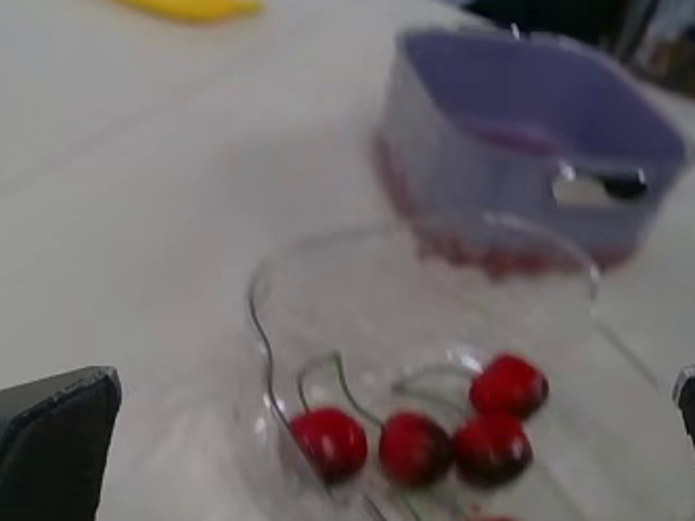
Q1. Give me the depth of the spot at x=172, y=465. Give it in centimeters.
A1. 30 cm

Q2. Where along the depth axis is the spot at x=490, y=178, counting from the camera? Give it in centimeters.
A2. 41 cm

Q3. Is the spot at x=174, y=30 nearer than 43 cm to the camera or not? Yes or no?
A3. no

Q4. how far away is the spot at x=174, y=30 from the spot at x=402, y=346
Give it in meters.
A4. 0.33 m

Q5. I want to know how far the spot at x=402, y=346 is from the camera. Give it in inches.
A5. 15 in

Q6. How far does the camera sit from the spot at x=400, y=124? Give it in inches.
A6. 18 in

